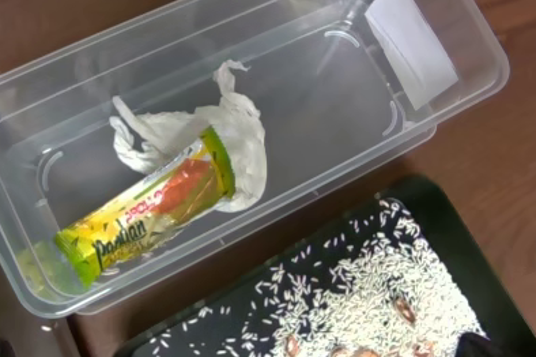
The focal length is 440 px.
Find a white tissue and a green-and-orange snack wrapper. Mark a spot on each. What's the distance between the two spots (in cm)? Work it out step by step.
White tissue: pixel (168, 131), depth ≈ 31.8 cm
Green-and-orange snack wrapper: pixel (143, 215), depth ≈ 30.7 cm
Difference in the image plane ≈ 6.3 cm
Depth difference = 31.8 - 30.7 = 1.1 cm
Straight-line distance = √(difference in the image plane² + depth difference²) = √(6.3² + 1.1²) = 6.4 cm
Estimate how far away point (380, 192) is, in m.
0.358
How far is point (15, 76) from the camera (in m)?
0.241
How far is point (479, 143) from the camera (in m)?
0.378
